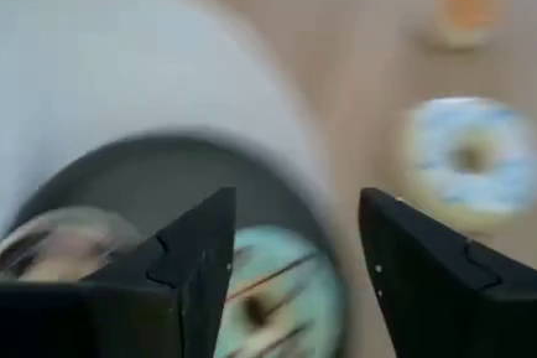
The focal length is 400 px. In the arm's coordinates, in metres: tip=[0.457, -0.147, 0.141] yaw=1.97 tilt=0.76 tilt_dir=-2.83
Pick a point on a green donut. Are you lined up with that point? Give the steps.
Green donut: at (275, 299)
Where the gripper would land if it went straight down: (267, 255)
Offset right in the picture ≈ 0.003 m
Offset up in the picture ≈ -0.019 m
Picture right, in the arm's axes = (cos(yaw), sin(yaw)) = (cos(1.97), sin(1.97)) = (-0.389, 0.921)
Picture up, in the arm's axes = (-sin(yaw), cos(yaw)) = (-0.921, -0.389)
Move = offset right × picture right + offset up × picture up = 0.003 × (-0.389, 0.921) + (-0.019) × (-0.921, -0.389) = (0.016, 0.010) m
New position = tip + move = (0.457, -0.147) + (0.016, 0.010) = (0.473, -0.137) m
Length of the move = √(0.016² + 0.010²) = 0.019 m
Lined up (within 0.02 m)? 0.019 < 0.02, so yes
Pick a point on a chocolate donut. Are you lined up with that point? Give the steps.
Chocolate donut: at (46, 253)
Where the gripper would land if it went straight down: (267, 255)
Offset right in the picture ≈ -0.104 m
Offset up in the picture ≈ 0.000 m
Picture right, in the arm's axes = (cos(yaw), sin(yaw)) = (cos(1.97), sin(1.97)) = (-0.389, 0.921)
Picture up, in the arm's axes = (-sin(yaw), cos(yaw)) = (-0.921, -0.389)
Move = offset right × picture right + offset up × picture up = -0.104 × (-0.389, 0.921) + 0.000 × (-0.921, -0.389) = (0.040, -0.096) m
New position = tip + move = (0.457, -0.147) + (0.040, -0.096) = (0.497, -0.243) m
Length of the move = √(0.040² + (-0.096)²) = 0.104 m
Lined up (within 0.02 m)? 0.104 ≥ 0.02, so no
